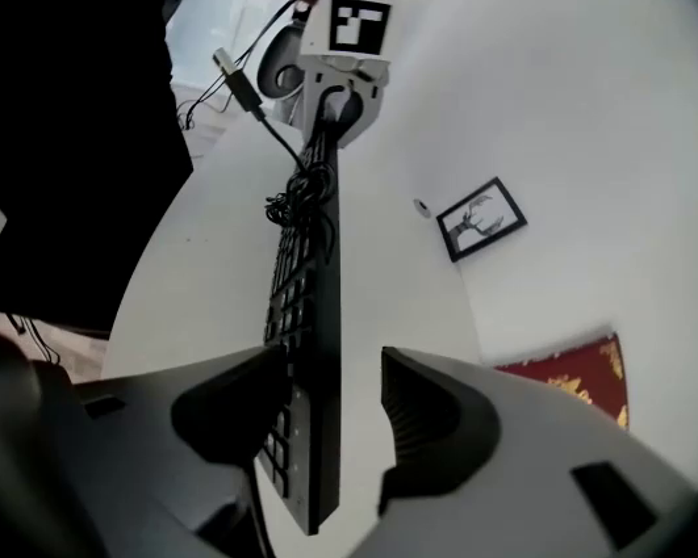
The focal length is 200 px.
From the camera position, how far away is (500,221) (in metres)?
0.397

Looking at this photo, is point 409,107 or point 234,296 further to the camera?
point 409,107

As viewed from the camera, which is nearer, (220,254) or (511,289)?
(220,254)

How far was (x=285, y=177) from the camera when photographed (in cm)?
29.8

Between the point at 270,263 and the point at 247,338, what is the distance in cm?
9.2

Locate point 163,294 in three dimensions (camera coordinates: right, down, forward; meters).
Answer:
(-0.182, 0.021, 0.152)

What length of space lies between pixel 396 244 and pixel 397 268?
55mm

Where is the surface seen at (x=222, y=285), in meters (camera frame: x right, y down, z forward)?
(-0.134, 0.010, 0.190)

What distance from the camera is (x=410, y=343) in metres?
0.305

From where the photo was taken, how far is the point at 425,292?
37.4 cm

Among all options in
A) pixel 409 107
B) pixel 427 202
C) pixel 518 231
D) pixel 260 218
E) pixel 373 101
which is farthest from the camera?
pixel 409 107

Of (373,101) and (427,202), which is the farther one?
(427,202)

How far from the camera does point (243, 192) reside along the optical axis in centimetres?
24.5

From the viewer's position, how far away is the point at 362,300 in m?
0.286

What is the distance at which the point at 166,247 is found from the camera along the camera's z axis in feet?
0.543

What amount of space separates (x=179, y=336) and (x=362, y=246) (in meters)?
0.279

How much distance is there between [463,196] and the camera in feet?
1.652

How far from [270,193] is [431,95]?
35.33 inches

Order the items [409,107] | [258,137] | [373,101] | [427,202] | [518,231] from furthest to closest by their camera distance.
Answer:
[409,107], [427,202], [518,231], [258,137], [373,101]

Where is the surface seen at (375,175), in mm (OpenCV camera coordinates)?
(70, -265, 466)

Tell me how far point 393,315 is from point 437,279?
17.2cm

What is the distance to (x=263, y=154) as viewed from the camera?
293 mm

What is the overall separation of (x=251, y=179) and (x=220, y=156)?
0.069m
